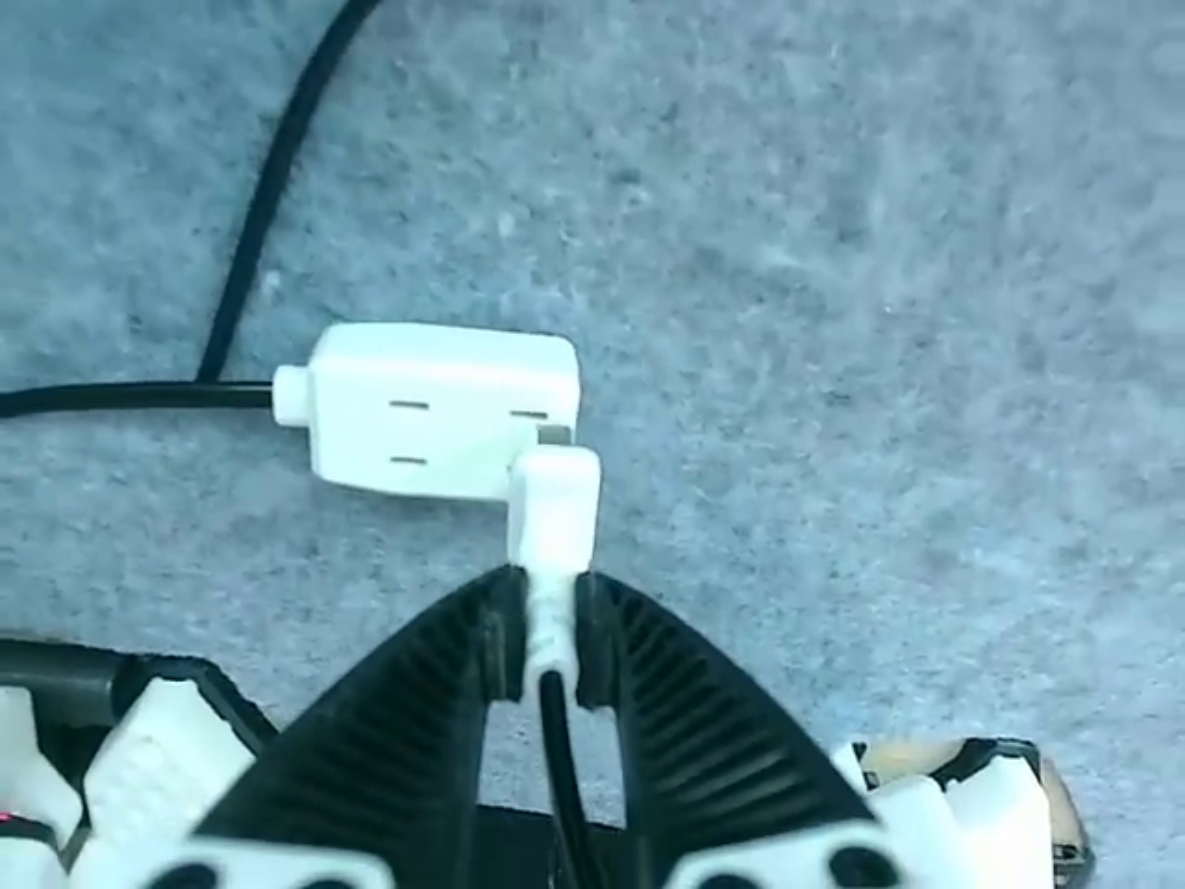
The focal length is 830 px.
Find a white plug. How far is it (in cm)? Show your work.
Position in the image: (410, 408)
Opposite edges: (272, 397), (575, 423)
Size in the image = √((575 - 272)² + (423 - 397)²) = 304 px
Actual size ≈ 5.7 cm
Distance from the camera = focal length · actual size / size in the image = 830 · 5.7 / 304 = 15.6 cm
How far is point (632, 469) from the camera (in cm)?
18.4
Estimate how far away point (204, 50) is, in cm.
13.6
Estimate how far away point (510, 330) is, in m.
0.165
